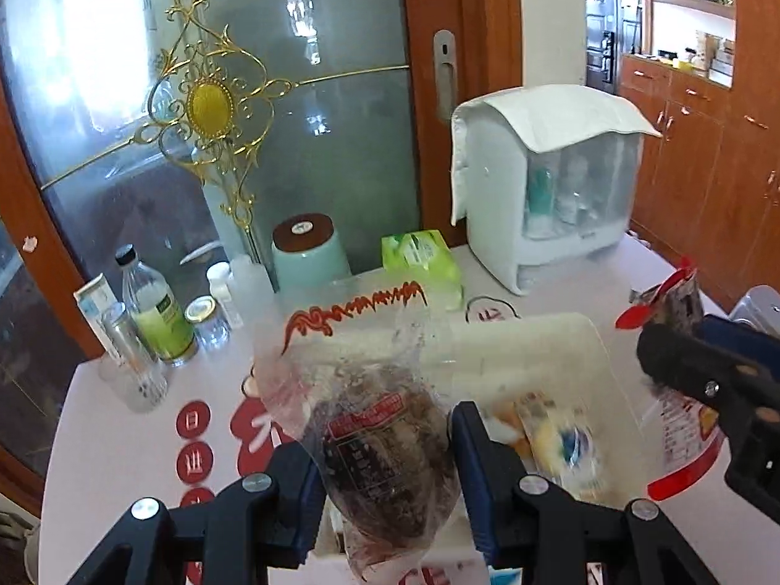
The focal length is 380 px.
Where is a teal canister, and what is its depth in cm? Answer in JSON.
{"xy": [307, 251], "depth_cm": 49.2}
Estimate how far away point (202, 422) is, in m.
0.451
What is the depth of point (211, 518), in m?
0.063
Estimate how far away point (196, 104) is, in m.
0.409
